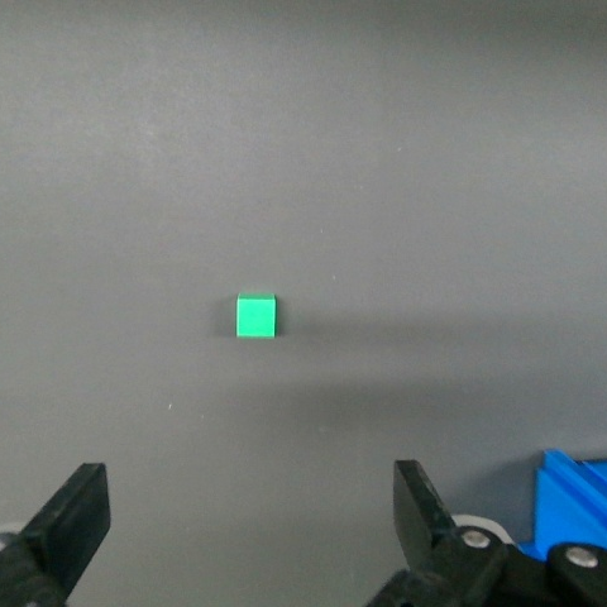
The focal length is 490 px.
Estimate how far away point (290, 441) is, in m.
0.506
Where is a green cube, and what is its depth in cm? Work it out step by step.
Position in the image: (256, 306)
Opposite edges: (256, 294), (256, 338)
Size in the image = 338 - 294 = 44 px
Real size ≈ 4.2 cm
Depth = focal length * real size / size in the image = 490 * 4.2 / 44 = 46.8 cm
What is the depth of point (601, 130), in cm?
46.7
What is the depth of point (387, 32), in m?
0.439
